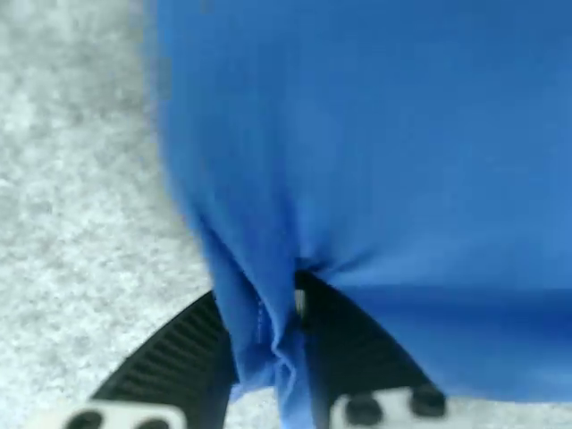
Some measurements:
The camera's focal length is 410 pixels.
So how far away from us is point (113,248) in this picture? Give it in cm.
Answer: Around 10.9 cm
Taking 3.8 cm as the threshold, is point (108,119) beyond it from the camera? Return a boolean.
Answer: True
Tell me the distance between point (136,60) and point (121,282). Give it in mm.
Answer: Around 64 mm
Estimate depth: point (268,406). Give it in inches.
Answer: Around 6.9 in
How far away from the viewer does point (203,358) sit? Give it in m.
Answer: Around 0.093 m
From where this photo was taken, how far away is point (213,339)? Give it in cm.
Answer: Around 9.7 cm
